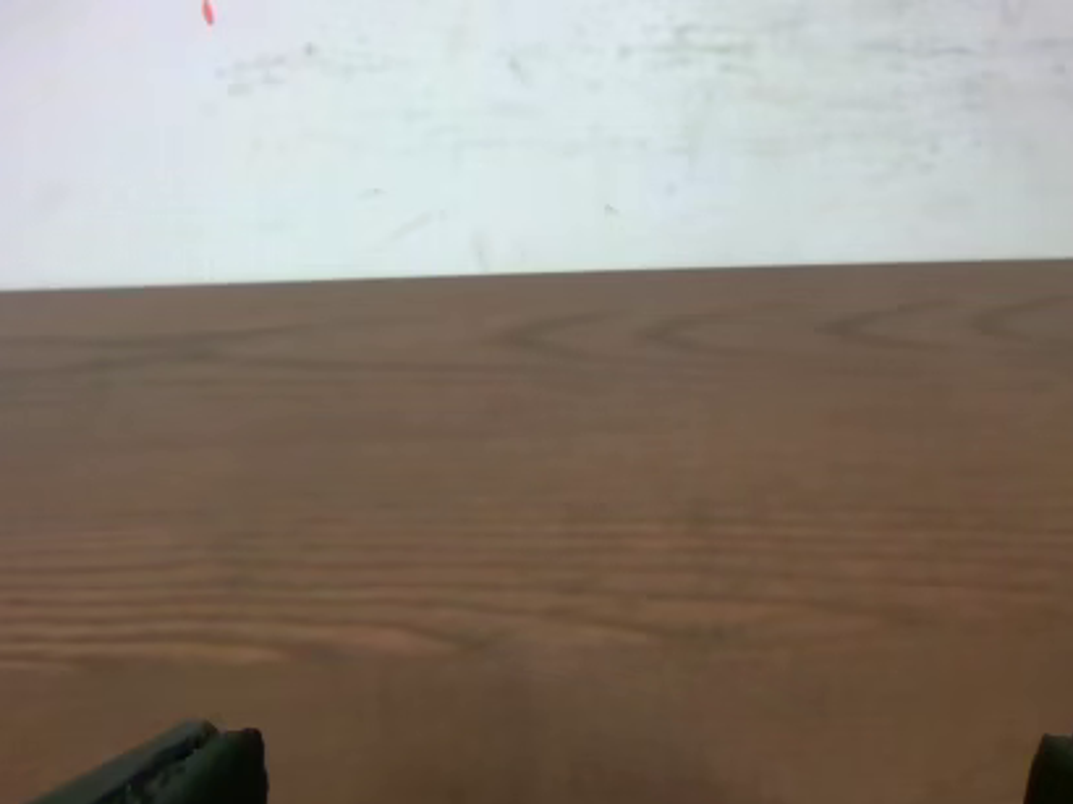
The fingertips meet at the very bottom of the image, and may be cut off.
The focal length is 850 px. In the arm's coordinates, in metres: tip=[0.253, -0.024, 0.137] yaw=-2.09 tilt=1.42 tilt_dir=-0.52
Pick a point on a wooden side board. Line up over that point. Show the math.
Wooden side board: pixel (655, 564)
Spot straight below the gripper: below the picture
Offset right in the picture ≈ 0.002 m
Offset up in the picture ≈ 0.208 m
Picture right, in the arm's axes = (cos(yaw), sin(yaw)) = (cos(-2.09), sin(-2.09)) = (-0.496, -0.868)
Picture up, in the arm's axes = (-sin(yaw), cos(yaw)) = (0.868, -0.496)
Move = offset right × picture right + offset up × picture up = 0.002 × (-0.496, -0.868) + 0.208 × (0.868, -0.496) = (0.180, -0.105) m
New position = tip + move = (0.253, -0.024) + (0.180, -0.105) = (0.433, -0.129) m
Distance to move = √(0.180² + (-0.105)²) = 0.208 m
Lined up already (within 0.02 m)? 0.208 ≥ 0.02, so no
